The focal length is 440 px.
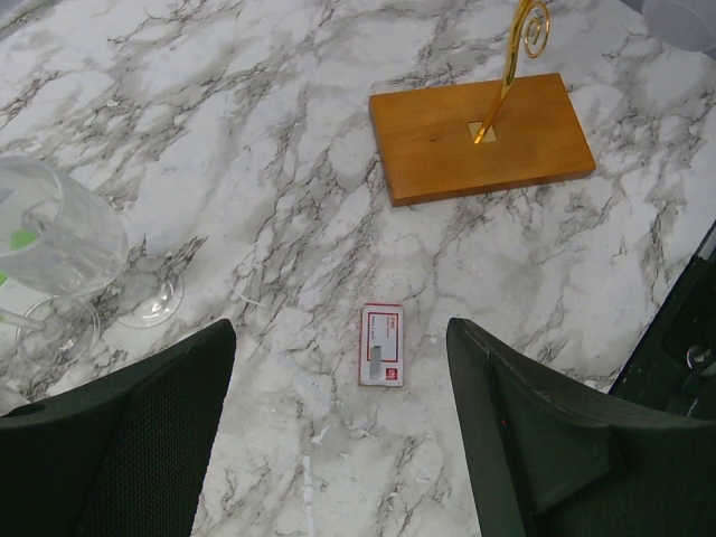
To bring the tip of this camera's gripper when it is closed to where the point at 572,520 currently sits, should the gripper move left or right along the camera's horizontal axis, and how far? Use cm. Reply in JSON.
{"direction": "right", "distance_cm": 4.1}

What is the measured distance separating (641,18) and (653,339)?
39.7 cm

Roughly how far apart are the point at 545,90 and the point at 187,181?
38.4 cm

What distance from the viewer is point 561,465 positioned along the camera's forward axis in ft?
0.224

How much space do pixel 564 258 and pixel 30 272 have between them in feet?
1.397

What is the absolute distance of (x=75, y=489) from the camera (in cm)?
6.5

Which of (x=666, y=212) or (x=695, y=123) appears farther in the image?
(x=695, y=123)

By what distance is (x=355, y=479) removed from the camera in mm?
359

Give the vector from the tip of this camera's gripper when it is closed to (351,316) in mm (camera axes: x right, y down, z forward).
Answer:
(-2, 19, 250)

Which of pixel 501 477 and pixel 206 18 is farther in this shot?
pixel 206 18

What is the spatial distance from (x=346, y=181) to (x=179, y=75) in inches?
8.56

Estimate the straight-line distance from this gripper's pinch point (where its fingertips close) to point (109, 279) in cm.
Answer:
20.5

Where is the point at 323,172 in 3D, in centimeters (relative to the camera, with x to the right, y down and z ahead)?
(-3.8, -10.2, 44.0)

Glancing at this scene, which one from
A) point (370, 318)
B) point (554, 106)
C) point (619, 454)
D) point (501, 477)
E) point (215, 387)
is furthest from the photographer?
point (554, 106)

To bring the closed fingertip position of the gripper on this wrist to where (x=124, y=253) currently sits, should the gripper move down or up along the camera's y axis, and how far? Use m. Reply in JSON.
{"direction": "up", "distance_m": 0.032}

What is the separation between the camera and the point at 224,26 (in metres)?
0.488

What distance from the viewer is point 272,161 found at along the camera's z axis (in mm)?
441

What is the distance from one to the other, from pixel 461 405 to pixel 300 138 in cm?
37.8

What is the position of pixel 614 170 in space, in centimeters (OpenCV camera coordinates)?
(26.9, -11.1, 46.3)

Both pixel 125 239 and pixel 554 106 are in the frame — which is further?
pixel 554 106

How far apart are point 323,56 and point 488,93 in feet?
0.604

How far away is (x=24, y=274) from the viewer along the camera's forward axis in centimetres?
23.9

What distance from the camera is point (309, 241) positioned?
418 mm

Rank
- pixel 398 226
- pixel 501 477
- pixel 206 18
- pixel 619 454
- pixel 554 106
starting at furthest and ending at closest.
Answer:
pixel 206 18
pixel 554 106
pixel 398 226
pixel 501 477
pixel 619 454

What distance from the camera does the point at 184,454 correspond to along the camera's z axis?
0.341 ft

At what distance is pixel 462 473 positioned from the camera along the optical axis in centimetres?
36.6

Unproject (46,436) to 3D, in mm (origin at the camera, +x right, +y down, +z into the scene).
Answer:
(-43, 22, 59)
